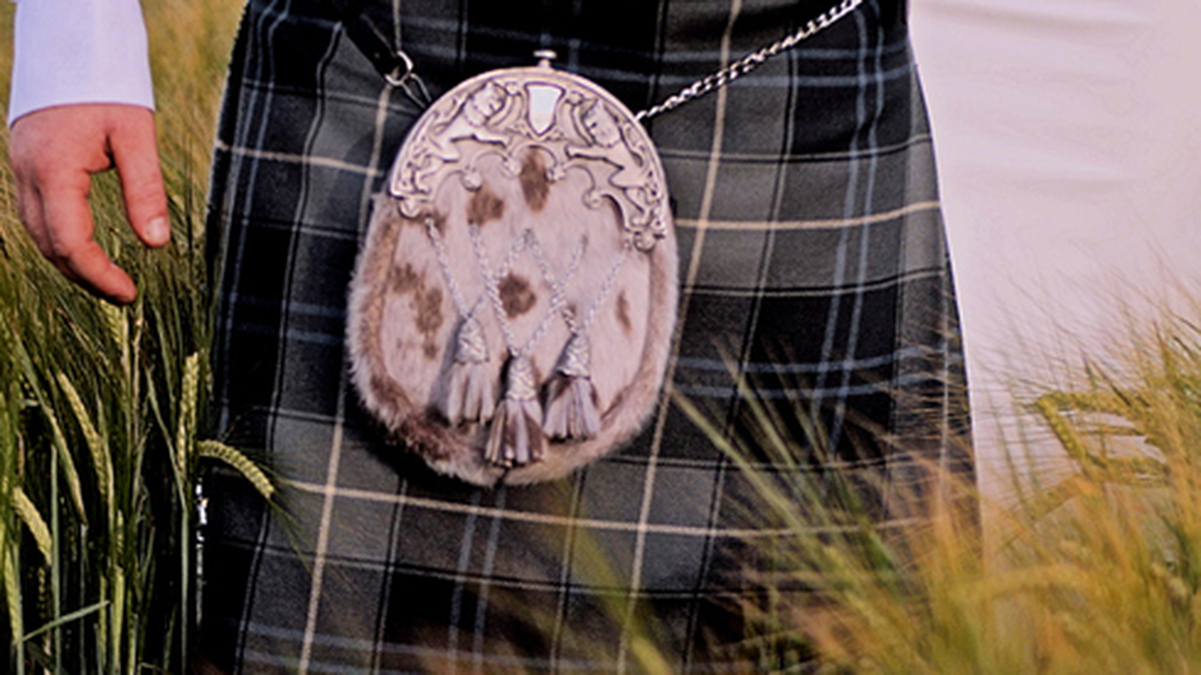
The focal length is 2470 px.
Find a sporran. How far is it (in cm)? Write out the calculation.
Position in the image: (518, 259)
Edges: (478, 481), (552, 57)
Apparent size = sqrt((552 - 478)^2 + (481 - 57)^2) = 430 px
Physical size ≈ 22.5 cm
Distance = focal length * physical size / apparent size = 2470 * 22.5 / 430 = 129.2 cm
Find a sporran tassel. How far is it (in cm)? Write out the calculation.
Position in the image: (518, 420)
Edges: (510, 466), (525, 355)
Apparent size = sqrt((525 - 510)^2 + (466 - 355)^2) = 112 px
Physical size ≈ 5.9 cm
Distance = focal length * physical size / apparent size = 2470 * 5.9 / 112 = 130.1 cm
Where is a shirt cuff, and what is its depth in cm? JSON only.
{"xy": [79, 40], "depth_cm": 131.5}
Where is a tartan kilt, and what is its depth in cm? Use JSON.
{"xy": [729, 407], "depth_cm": 137.3}
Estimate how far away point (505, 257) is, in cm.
129.3
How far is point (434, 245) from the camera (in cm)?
128.7
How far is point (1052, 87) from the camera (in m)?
1.570
